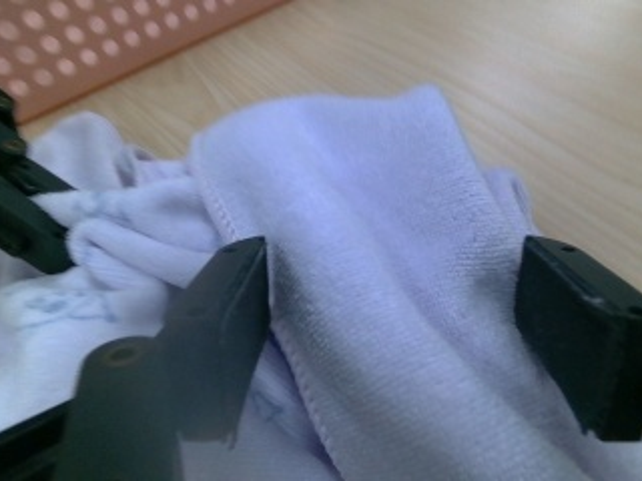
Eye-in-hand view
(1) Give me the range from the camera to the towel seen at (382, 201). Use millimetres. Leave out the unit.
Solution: 146
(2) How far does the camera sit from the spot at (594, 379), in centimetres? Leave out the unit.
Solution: 7.1
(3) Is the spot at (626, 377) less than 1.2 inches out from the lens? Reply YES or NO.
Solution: NO
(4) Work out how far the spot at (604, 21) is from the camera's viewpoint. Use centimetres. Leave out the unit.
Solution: 27.1
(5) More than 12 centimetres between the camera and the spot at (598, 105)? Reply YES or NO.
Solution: YES
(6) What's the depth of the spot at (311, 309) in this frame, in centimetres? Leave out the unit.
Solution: 10.7
